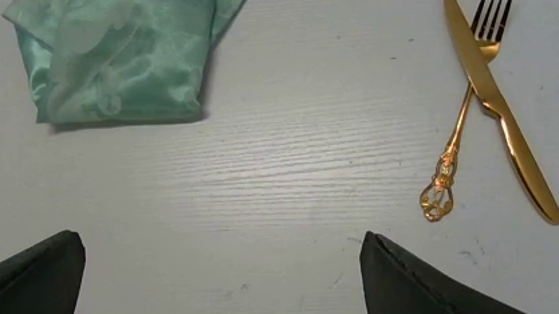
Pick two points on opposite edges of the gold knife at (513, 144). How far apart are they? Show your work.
Real size ≈ 20.5 cm
Edges: (443, 1), (553, 223)
Apparent size = √((553 − 443)² + (223 − 1)²) = 248 px
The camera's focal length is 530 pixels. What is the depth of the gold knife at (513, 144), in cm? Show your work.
Distance = focal length × real size ÷ apparent size = 530 × 20.5 ÷ 248 = 43.8 cm
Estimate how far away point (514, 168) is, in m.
0.415
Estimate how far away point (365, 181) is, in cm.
44.0
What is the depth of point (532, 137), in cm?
41.5
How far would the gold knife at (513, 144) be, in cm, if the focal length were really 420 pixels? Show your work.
Distance = focal length × real size ÷ apparent size = 420 × 20.5 ÷ 248 = 34.7 cm
